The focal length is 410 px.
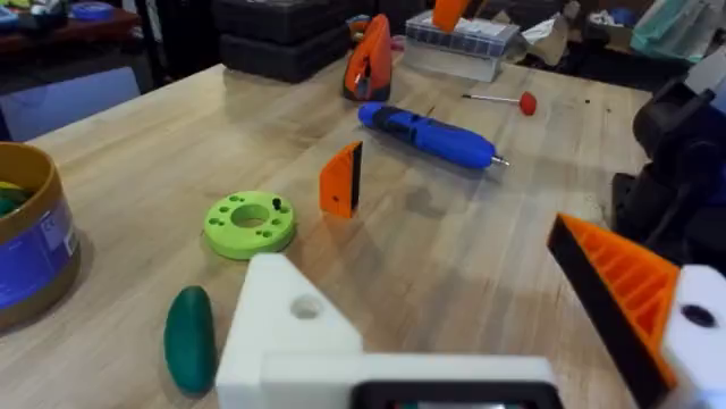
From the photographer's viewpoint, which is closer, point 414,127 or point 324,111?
point 414,127

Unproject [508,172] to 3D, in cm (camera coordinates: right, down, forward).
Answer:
(19.7, -4.8, 54.6)

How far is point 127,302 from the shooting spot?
0.346 meters

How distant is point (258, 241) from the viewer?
38.5 cm

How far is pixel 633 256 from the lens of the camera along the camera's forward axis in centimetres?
16.9

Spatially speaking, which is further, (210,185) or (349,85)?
(349,85)

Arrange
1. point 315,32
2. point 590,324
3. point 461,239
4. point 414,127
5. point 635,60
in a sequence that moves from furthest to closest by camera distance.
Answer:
point 635,60, point 315,32, point 414,127, point 461,239, point 590,324

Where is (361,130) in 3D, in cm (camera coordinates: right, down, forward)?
(0.2, -11.7, 61.8)

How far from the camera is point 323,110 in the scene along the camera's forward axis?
25.99 inches

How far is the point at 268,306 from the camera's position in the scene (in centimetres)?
13.2

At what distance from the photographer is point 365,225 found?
1.455 feet

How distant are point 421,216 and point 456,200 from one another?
0.186ft

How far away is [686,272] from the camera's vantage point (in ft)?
0.569

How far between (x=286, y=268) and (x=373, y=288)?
0.234 meters

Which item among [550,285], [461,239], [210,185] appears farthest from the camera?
[210,185]

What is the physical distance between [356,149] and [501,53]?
1.654 feet

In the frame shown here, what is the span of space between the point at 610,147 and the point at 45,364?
0.716 meters

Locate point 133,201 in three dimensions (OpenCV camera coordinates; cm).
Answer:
(-24.8, -0.8, 45.2)

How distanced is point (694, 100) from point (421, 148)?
29.1cm

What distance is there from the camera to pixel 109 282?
1.186ft

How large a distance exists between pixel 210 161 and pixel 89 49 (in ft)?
4.562

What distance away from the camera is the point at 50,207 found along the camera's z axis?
12.13 inches

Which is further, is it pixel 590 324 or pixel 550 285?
pixel 550 285
